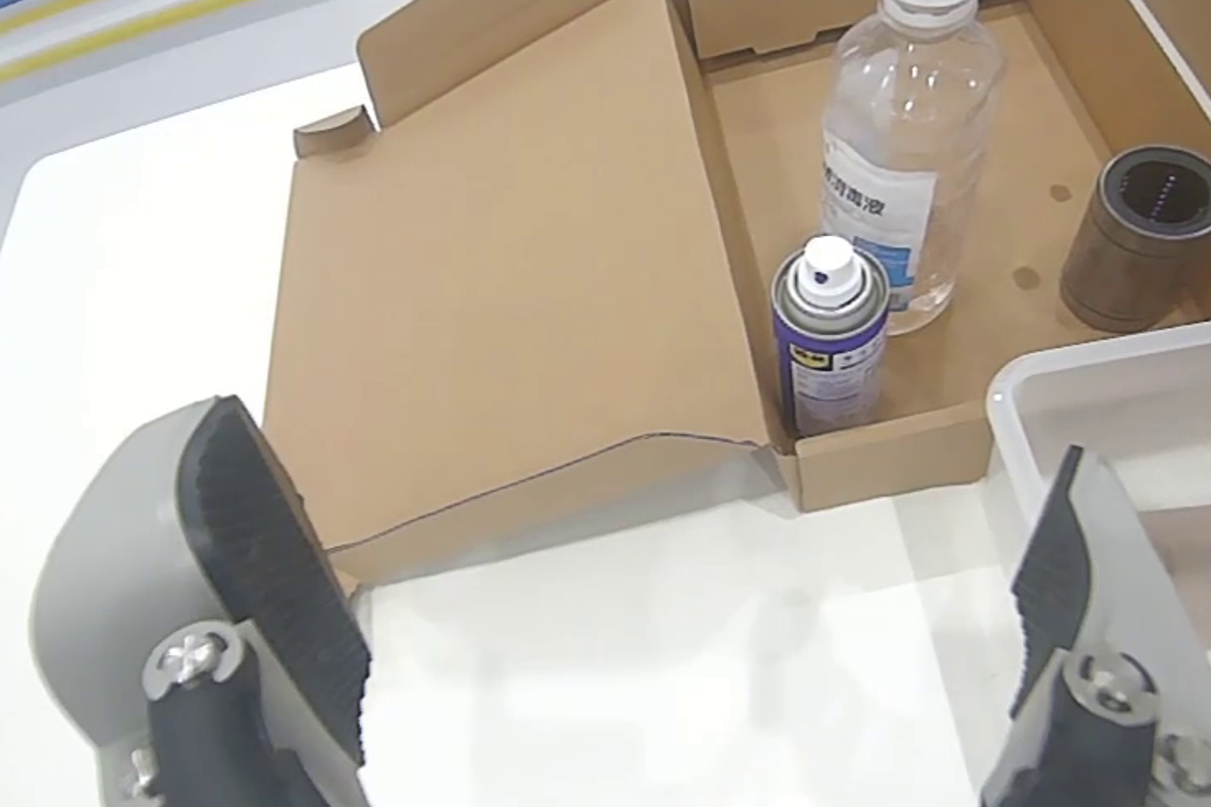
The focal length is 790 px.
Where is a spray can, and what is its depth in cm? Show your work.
Position in the image: (827, 292)
Edge pixels: (776, 339), (885, 329)
Apparent span = sqrt((885 - 776)**2 + (339 - 329)**2) = 109 px
Real span ~ 4.0 cm
Distance = focal length * real span / apparent span = 790 * 4.0 / 109 = 29.0 cm
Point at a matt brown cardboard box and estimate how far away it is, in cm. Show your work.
Position in the image: (525, 322)
Edge pixels: (283, 275), (1208, 123)
Apparent span = sqrt((1208 - 283)**2 + (275 - 123)**2) = 937 px
Real span ~ 49.3 cm
Distance = focal length * real span / apparent span = 790 * 49.3 / 937 = 41.6 cm
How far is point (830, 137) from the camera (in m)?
0.30
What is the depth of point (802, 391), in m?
0.33
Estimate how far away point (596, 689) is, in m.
0.34
